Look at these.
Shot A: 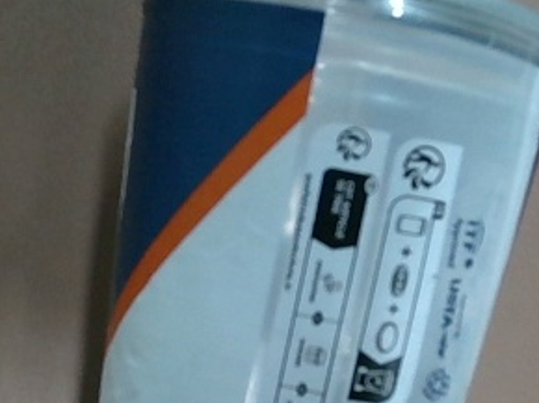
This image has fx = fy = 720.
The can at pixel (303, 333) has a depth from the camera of 9.2 centimeters.
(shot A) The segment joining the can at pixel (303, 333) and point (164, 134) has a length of 3.2 centimeters.
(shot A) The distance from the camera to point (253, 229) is 9.1 centimeters.
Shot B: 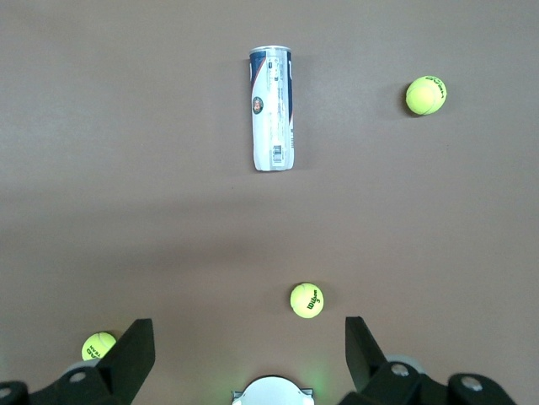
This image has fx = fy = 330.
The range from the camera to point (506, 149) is 63.0 centimeters.
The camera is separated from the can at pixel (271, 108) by 56.3 centimeters.
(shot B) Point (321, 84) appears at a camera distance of 61.3 centimeters.
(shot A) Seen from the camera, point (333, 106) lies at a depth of 8.9 centimeters.
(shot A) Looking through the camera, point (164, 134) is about 9.6 centimeters away.
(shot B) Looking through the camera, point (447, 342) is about 71.9 centimeters away.
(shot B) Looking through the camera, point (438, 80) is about 56.9 centimeters away.
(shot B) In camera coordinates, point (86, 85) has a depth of 62.1 centimeters.
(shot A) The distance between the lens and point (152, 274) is 9.6 centimeters.
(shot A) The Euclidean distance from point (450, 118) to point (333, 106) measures 1.5 centimeters.
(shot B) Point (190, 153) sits 64.5 centimeters from the camera.
